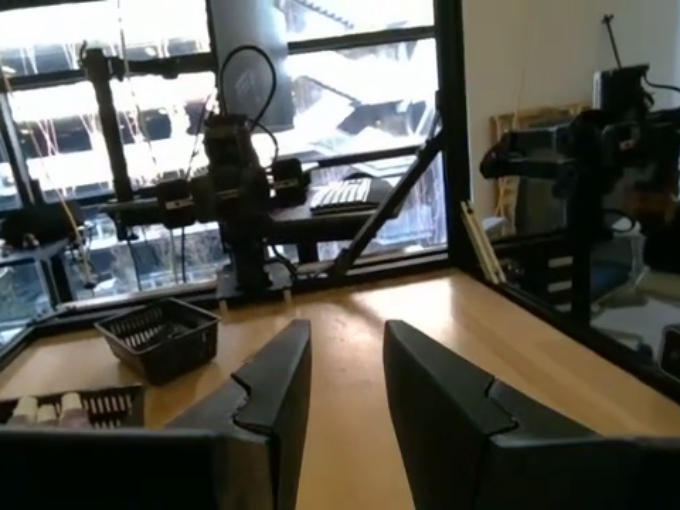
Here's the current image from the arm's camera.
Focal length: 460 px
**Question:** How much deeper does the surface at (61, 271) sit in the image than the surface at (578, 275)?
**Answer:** 122.4 centimetres.

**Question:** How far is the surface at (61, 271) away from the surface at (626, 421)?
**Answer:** 227.9 centimetres.

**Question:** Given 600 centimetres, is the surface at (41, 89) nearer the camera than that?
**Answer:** Yes.

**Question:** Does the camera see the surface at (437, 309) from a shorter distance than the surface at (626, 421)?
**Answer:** No.

